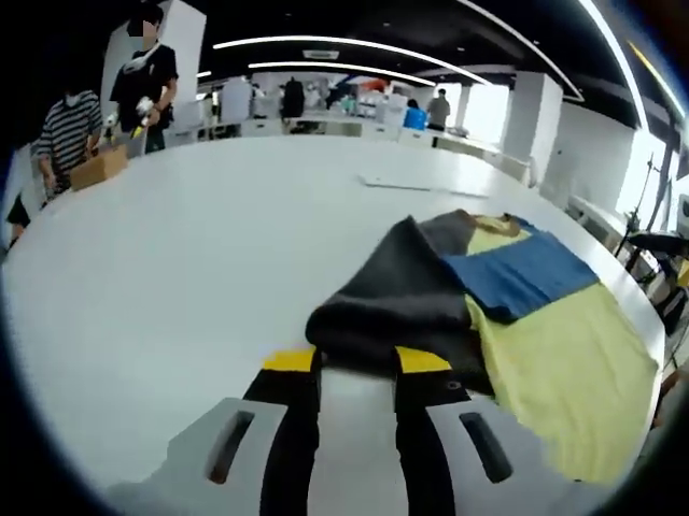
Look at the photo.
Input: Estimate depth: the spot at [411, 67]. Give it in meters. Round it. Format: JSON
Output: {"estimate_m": 4.49}
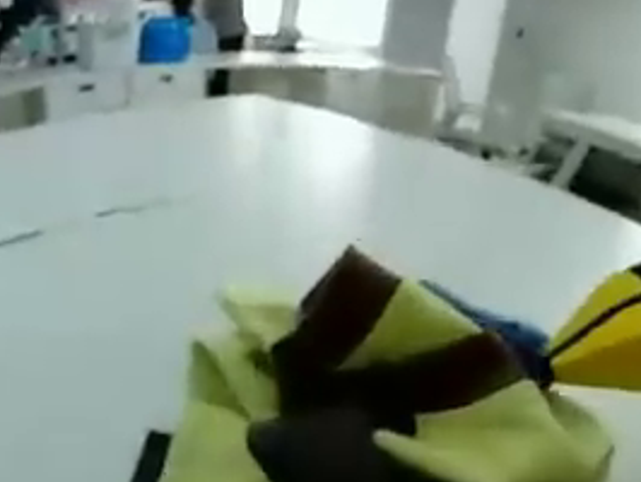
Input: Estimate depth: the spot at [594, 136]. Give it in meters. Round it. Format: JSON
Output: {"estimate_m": 1.90}
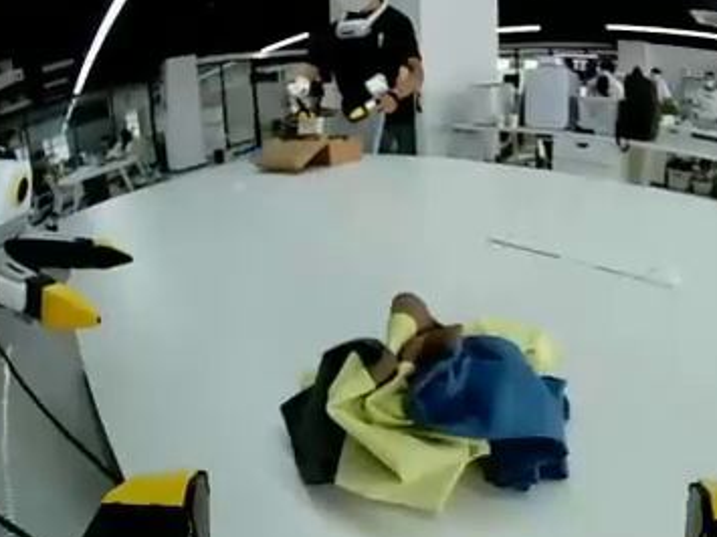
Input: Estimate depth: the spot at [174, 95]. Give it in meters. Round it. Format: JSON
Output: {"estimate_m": 5.37}
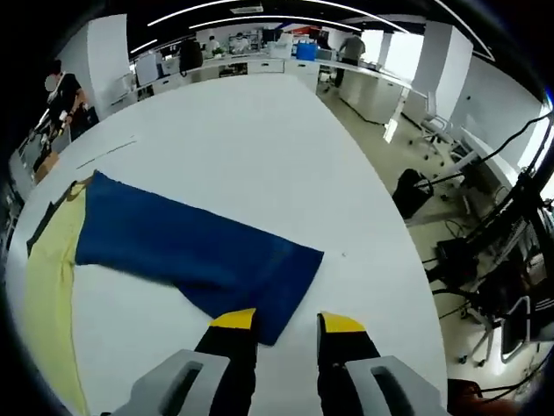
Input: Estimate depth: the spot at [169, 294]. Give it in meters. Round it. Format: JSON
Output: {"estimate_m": 0.12}
